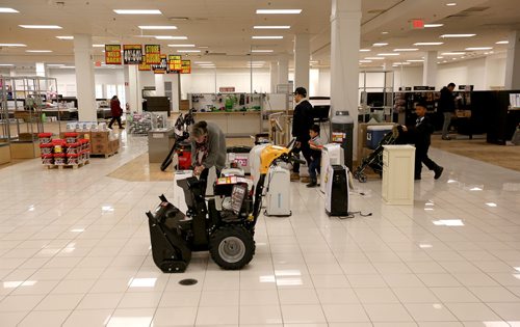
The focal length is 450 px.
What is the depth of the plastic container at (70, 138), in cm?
1053.9
